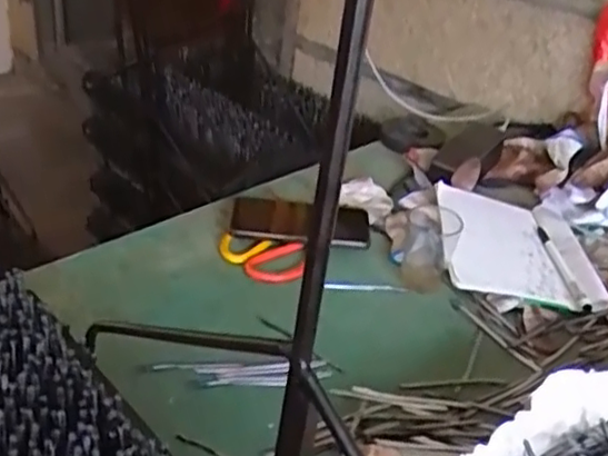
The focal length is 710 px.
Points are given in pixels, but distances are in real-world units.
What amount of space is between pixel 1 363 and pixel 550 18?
968 millimetres

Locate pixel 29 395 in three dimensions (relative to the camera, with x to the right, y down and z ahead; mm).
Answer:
(-168, 102, 430)

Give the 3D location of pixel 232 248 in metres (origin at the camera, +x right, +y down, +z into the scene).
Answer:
(-0.079, 0.023, 0.789)

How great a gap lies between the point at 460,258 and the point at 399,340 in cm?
11.2

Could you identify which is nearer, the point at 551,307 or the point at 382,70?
the point at 551,307

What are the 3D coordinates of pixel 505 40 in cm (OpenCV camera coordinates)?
(32.7, -30.5, 115.8)

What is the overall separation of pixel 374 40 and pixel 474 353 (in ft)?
2.388

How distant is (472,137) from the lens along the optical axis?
3.375ft

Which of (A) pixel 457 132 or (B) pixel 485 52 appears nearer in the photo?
(A) pixel 457 132

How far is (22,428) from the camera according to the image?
1.325ft

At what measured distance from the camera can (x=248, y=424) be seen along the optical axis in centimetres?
58.9

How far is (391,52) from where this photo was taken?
1.281m

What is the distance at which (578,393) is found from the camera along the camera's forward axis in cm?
59.4

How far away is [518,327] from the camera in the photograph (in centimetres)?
74.0

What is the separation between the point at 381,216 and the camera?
90.2cm

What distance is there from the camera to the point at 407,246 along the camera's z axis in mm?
811

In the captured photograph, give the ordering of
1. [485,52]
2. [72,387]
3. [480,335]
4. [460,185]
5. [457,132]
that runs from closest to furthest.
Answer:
[72,387] → [480,335] → [460,185] → [457,132] → [485,52]

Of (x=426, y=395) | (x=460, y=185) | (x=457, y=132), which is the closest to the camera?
(x=426, y=395)

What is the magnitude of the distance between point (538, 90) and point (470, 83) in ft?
0.374

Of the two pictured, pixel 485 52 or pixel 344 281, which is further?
pixel 485 52

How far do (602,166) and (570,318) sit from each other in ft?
1.104

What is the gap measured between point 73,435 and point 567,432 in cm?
40.6

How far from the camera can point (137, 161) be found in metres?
1.263
